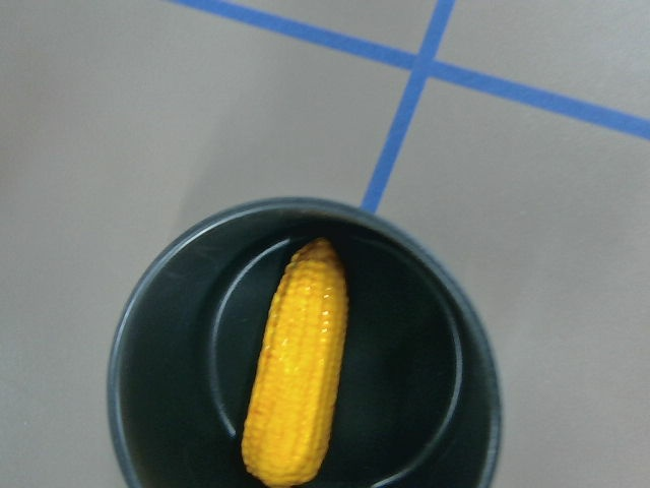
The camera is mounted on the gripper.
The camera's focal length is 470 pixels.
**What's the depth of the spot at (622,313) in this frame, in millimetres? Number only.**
247

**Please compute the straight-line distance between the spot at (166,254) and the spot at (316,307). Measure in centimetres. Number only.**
8.3

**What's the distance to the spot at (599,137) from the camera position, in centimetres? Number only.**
25.0

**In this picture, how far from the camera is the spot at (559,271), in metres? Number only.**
0.254

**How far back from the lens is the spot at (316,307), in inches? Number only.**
9.8

